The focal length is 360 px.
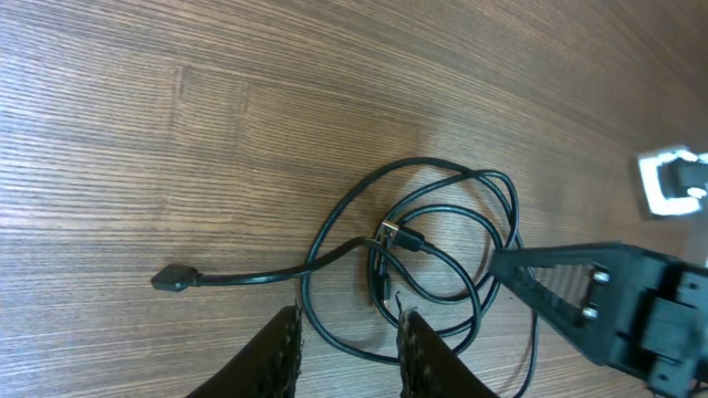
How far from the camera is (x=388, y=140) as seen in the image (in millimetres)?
269

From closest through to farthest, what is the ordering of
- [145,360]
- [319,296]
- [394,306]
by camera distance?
1. [145,360]
2. [319,296]
3. [394,306]

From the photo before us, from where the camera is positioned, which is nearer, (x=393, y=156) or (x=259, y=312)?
(x=259, y=312)

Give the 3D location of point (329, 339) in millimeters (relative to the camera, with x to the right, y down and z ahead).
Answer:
(-19, 101, 259)

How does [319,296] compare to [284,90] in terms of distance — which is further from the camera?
[319,296]

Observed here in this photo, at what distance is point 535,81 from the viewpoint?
1.120 feet

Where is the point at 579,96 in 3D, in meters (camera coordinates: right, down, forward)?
(0.238, -0.110, 0.378)

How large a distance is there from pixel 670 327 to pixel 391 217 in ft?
0.56

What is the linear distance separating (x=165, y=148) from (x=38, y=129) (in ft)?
0.18

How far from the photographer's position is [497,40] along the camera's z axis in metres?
0.31

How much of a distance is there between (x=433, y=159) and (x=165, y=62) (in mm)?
195

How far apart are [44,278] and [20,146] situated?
0.07m

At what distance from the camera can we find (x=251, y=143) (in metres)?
0.22

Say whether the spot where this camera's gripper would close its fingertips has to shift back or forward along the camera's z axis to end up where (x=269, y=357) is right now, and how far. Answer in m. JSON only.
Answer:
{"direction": "back", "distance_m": 0.030}

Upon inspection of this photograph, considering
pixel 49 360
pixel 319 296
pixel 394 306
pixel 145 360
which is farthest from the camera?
pixel 394 306

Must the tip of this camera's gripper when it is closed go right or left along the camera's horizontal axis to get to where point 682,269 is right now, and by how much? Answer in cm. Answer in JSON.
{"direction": "right", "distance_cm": 15.9}

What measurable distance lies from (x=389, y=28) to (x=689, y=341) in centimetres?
24.8

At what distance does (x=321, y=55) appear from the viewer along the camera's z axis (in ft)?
0.77

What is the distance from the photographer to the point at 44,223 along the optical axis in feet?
0.58

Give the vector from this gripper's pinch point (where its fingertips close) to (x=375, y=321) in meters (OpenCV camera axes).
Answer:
(0.017, 0.062, 0.190)

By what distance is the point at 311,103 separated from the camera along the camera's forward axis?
0.777 ft

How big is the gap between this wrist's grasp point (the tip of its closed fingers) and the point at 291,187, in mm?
153

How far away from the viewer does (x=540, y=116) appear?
0.35 meters

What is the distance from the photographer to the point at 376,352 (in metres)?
0.29

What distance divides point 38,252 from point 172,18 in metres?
0.14

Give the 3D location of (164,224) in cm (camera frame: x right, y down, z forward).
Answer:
(-10.8, 1.4, 20.3)

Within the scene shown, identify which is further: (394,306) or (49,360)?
(394,306)
